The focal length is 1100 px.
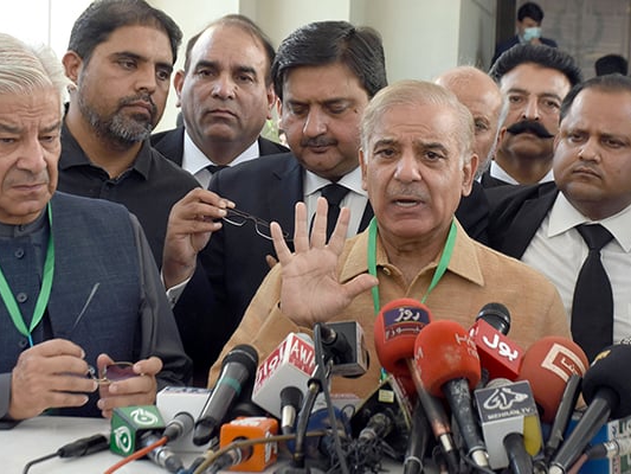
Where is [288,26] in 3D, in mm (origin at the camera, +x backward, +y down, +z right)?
(-9005, -1722, -223)

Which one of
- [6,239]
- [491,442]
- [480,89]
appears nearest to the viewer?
[491,442]

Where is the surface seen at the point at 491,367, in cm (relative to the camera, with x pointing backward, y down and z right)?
(-195, 23, 32)

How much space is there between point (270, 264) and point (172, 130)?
1.52 meters

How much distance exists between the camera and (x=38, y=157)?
8.48 feet

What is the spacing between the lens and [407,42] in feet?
31.5

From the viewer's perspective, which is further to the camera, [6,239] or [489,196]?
[489,196]

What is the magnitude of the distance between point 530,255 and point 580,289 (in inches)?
8.8

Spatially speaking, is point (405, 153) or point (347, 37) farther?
point (347, 37)

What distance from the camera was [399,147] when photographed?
2727 mm

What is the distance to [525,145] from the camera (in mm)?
4438

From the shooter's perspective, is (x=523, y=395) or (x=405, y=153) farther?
(x=405, y=153)

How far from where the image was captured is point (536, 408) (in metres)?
1.87

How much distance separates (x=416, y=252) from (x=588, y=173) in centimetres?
78

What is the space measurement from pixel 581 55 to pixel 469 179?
8551mm

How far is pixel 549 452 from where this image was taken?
1.76m

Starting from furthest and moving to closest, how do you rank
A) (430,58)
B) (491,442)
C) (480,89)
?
(430,58) → (480,89) → (491,442)

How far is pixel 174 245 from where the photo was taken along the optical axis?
10.4 feet

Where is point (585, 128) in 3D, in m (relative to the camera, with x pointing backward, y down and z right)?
(-3.33, -0.33, 0.83)

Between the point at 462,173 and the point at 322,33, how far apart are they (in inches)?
34.0

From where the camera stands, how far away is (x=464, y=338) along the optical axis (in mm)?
1798

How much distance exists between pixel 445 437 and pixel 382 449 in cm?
26

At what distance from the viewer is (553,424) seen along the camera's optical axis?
183 cm
